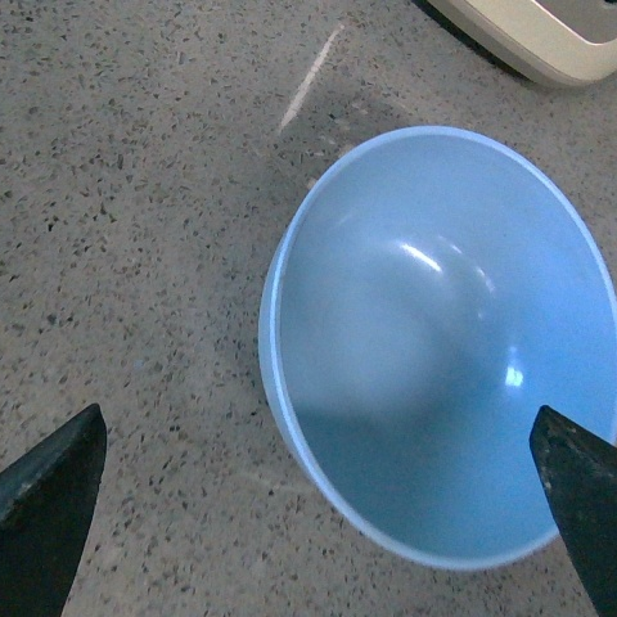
Question: If we only count the gripper's forward direction, how far is the blue bowl at pixel x=440, y=302 from the fingertips? Answer in meters.
Answer: 0.114 m

Question: Sideways, where's the blue bowl at pixel x=440, y=302 compared to the fingertips? Answer in meters.
Answer: 0.065 m to the right

